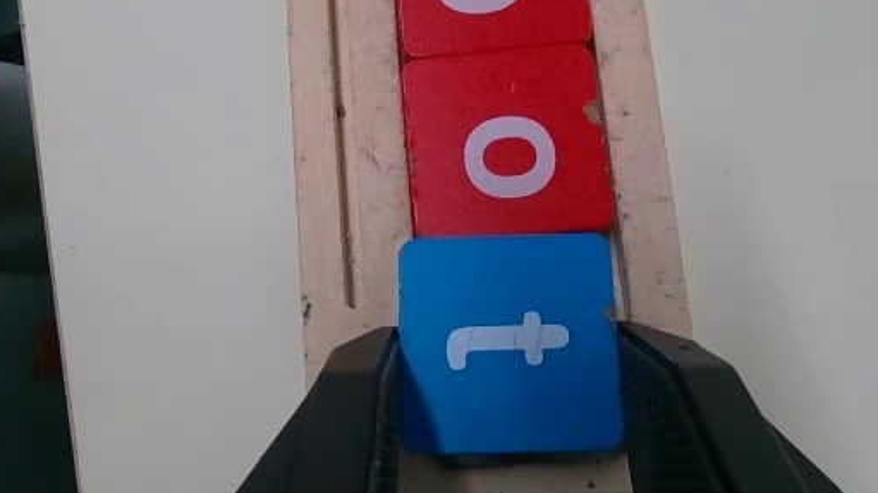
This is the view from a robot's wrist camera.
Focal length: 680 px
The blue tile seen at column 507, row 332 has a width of 3 centimeters.
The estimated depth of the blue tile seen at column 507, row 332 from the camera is 9 centimeters.
